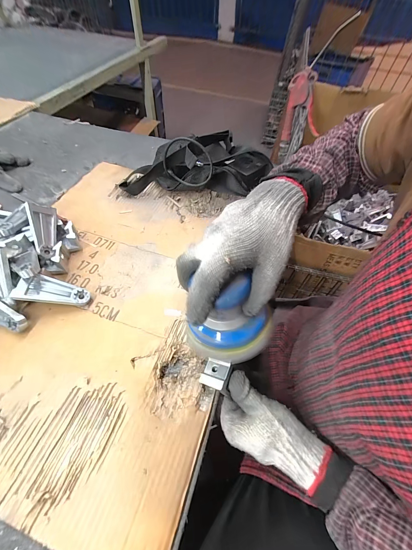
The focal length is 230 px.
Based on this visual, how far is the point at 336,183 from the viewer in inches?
11.38

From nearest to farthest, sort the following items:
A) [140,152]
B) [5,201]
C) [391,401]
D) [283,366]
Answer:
[391,401] → [283,366] → [5,201] → [140,152]

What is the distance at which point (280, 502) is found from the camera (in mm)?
297

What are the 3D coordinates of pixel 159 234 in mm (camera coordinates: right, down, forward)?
(-89, -77, 443)

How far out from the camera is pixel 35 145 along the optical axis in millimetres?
598

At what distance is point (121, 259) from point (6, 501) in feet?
1.009

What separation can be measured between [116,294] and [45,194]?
0.318 metres

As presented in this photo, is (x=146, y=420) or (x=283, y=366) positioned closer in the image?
(x=146, y=420)

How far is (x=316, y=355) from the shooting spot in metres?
0.311

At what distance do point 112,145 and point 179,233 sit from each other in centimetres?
34.6

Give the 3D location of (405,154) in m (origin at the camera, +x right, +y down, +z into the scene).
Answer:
(0.214, -0.129, 0.247)

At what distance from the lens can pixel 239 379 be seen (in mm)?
302

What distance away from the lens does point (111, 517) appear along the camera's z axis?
0.224 meters

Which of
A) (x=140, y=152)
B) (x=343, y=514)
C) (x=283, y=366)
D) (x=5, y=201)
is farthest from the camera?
(x=140, y=152)

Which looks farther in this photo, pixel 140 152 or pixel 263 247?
pixel 140 152

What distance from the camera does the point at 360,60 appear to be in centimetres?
131.5

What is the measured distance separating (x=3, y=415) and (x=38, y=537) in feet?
0.413

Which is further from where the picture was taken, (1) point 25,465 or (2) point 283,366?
(2) point 283,366

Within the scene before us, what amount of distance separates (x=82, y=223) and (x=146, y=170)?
0.631 ft

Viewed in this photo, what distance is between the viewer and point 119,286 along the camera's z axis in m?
0.371

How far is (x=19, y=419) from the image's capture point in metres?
0.267

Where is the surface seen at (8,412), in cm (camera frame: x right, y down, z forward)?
(-23.1, 16.1, 27.0)

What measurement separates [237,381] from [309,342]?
0.123m
